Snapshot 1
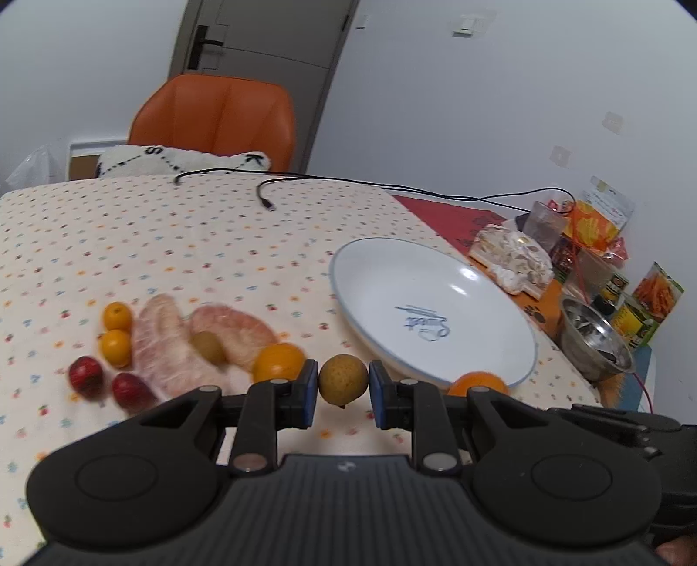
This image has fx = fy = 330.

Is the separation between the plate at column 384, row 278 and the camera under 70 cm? yes
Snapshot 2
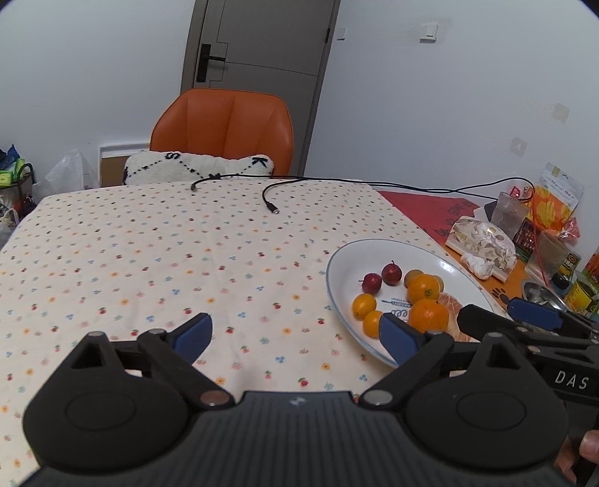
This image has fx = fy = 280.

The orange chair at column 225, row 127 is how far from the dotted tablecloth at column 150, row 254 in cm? They're about 70.1 cm apart.
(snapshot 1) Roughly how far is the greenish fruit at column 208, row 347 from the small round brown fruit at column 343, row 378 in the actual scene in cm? I'd say 9.5 cm.
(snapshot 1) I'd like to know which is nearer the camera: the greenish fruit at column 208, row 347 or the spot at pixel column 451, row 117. The greenish fruit at column 208, row 347 is closer.
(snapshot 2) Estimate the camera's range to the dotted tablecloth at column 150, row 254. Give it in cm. Its depth is about 30.0 cm.
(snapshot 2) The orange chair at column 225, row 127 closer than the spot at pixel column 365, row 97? yes
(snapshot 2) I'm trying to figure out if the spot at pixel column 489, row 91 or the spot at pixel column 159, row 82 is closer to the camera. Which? The spot at pixel column 489, row 91 is closer.
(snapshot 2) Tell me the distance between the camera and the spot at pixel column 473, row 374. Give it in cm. Roughly 6.1 cm from the viewpoint.
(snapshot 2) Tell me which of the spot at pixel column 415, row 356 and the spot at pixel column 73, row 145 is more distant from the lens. The spot at pixel column 73, row 145, it's more distant.
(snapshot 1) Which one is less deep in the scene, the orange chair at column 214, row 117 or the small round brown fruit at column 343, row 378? I'd say the small round brown fruit.
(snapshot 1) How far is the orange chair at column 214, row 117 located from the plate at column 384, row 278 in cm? Straight line: 77.1 cm.
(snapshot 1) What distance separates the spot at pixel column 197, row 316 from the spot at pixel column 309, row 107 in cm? That's roughly 176.4 cm.
